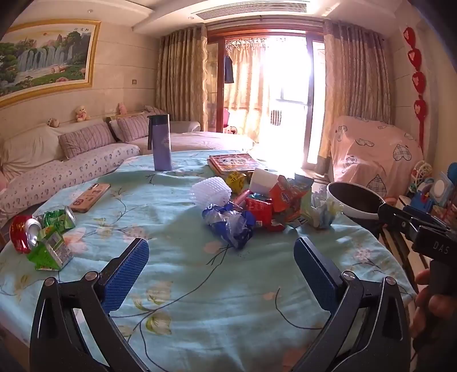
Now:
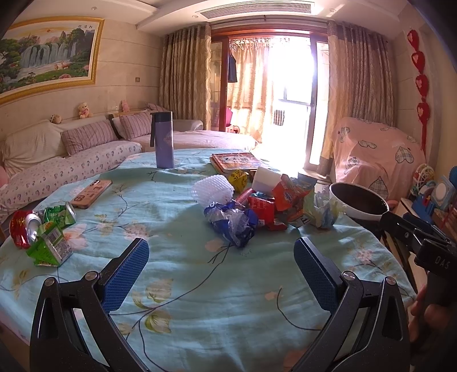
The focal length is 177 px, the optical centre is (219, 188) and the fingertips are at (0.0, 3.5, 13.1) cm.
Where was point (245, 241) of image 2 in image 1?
[243, 243]
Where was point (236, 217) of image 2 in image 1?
[234, 218]
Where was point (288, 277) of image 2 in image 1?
[287, 278]
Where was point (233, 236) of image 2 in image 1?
[231, 237]
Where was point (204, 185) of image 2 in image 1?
[202, 187]
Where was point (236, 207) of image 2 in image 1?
[233, 208]
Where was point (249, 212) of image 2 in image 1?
[246, 214]
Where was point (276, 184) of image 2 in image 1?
[273, 185]
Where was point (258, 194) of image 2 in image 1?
[255, 195]
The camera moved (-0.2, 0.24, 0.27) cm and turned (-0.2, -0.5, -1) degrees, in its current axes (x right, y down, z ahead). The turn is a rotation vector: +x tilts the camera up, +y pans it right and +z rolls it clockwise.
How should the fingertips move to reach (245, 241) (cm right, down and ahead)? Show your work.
Same point in image 1: (243, 243)
Lens distortion: small
With the camera's turn undone = (243, 243) rotated by (0.2, 0.5, 1) degrees = (244, 243)
Shift in y = 243 − 241 = 2 px, too small to triangulate
Depth ≈ 25.5 cm
Right of the camera ≈ 3.8 cm
Down from the camera ≈ 8.0 cm
Offset = (right, down, depth) − fingertips = (3.8, 8.0, 25.5) − (0.0, 3.5, 13.1) = (3.8, 4.5, 12.4) cm
Would the fingertips close on that exact spot? no
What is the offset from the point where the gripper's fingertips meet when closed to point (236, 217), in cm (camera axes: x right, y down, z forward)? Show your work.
Same point in image 1: (234, 218)
Lens distortion: small
With the camera's turn undone = (234, 218) rotated by (0.2, 0.5, 1) degrees = (235, 218)
Shift in x = 235 − 236 = -1 px, too small to triangulate
Depth ≈ 25.9 cm
Right of the camera = (x − centre x) × depth ÷ focal length = (236 − 219) × 25.9 ÷ 177 = 2.5 cm
Down from the camera = (y − centre y) × depth ÷ focal length = (217 − 188) × 25.9 ÷ 177 = 4.2 cm
Offset = (right, down, depth) − fingertips = (2.5, 4.2, 25.9) − (0.0, 3.5, 13.1) = (2.5, 0.7, 12.8) cm
Would the fingertips close on that exact spot? no
